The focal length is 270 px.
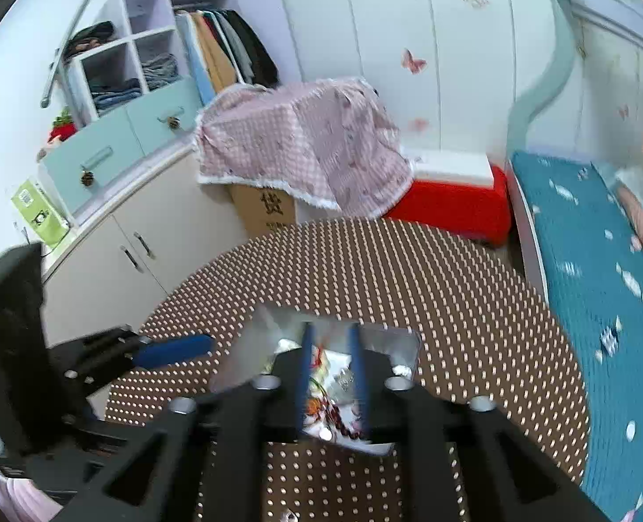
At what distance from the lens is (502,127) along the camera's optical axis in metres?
1.036

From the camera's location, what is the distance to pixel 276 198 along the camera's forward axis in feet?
3.469

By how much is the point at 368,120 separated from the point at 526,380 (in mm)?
1129

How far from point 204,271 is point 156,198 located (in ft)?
2.132

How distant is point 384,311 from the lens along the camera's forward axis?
0.286 metres

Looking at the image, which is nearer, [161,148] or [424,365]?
[424,365]

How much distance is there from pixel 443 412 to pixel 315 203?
0.827 m

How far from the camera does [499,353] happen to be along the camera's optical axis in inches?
8.38

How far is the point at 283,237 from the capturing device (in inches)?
16.65

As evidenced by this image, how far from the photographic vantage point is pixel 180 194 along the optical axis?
0.932 meters

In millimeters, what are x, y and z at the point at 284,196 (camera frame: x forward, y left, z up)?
(1024, 143, 249)

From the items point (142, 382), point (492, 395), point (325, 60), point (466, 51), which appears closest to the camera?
point (492, 395)

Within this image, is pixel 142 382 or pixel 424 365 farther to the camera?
pixel 142 382

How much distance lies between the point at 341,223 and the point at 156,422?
386mm

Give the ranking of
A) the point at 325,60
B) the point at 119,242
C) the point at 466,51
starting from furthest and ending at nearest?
the point at 325,60 > the point at 466,51 > the point at 119,242

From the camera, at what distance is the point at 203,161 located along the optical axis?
96.5 centimetres

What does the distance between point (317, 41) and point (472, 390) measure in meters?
1.571

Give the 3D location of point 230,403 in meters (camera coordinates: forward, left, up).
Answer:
(0.069, 0.027, -0.041)

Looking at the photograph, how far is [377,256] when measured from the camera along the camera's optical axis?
350 millimetres

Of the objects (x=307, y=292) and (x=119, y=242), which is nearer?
(x=307, y=292)

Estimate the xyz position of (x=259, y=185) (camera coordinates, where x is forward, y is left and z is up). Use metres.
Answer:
(1.017, 0.242, 0.293)

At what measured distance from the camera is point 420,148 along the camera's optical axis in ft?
4.401

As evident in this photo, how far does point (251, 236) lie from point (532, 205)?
1.248m
